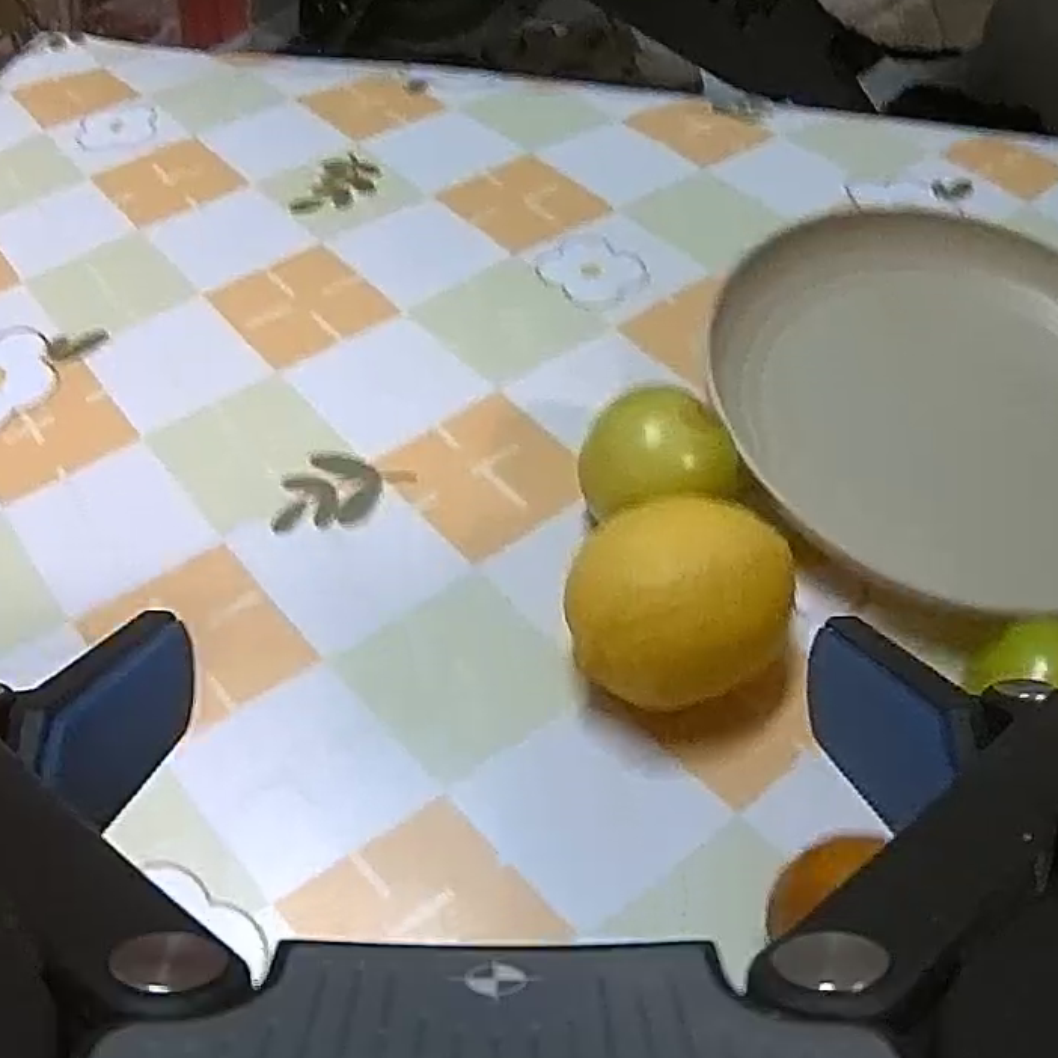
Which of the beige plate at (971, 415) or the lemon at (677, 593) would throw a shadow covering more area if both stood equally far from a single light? The beige plate
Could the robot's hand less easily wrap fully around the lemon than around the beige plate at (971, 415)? No
